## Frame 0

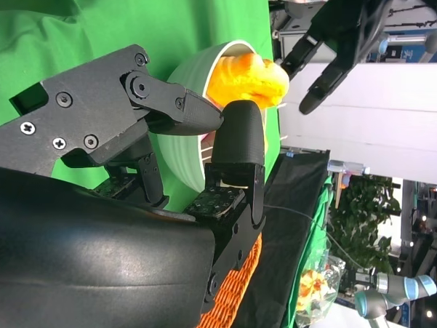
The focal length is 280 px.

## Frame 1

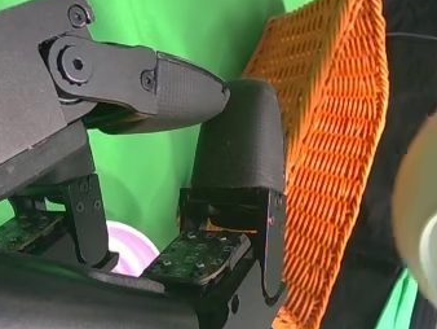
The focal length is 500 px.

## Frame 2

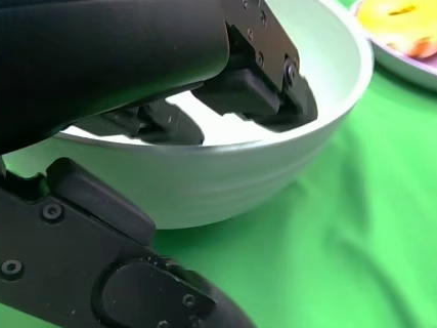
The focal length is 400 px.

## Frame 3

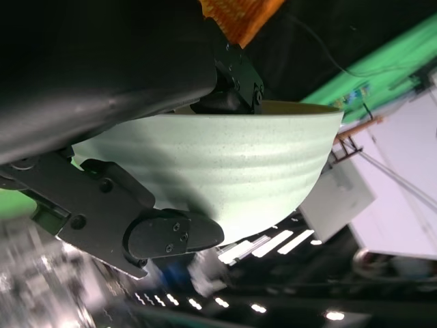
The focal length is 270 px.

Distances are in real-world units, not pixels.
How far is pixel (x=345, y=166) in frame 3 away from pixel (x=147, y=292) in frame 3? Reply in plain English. Pixel (x=345, y=166) in frame 3 and pixel (x=147, y=292) in frame 3 are 4.28 m apart.
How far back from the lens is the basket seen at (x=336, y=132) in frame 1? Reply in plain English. From the look of it, the basket seen at (x=336, y=132) in frame 1 is 0.52 m from the camera.
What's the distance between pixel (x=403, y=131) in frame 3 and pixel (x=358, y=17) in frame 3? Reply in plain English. The distance separating pixel (x=403, y=131) in frame 3 and pixel (x=358, y=17) in frame 3 is roughly 0.87 m.
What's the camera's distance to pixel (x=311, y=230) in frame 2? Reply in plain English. Pixel (x=311, y=230) in frame 2 appears at a camera distance of 0.23 m.
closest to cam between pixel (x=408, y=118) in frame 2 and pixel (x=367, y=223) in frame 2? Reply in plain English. For pixel (x=408, y=118) in frame 2 versus pixel (x=367, y=223) in frame 2, closer to the camera is pixel (x=367, y=223) in frame 2.
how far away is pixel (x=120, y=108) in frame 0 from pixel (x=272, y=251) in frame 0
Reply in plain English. Straight-line distance, pixel (x=272, y=251) in frame 0 to pixel (x=120, y=108) in frame 0: 0.99 m.
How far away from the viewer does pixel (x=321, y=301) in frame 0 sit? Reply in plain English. The distance between the lens and pixel (x=321, y=301) in frame 0 is 0.93 m.
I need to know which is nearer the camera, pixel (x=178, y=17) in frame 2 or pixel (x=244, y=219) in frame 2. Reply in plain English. Of the two, pixel (x=178, y=17) in frame 2 and pixel (x=244, y=219) in frame 2, the one nearest the camera is pixel (x=178, y=17) in frame 2.
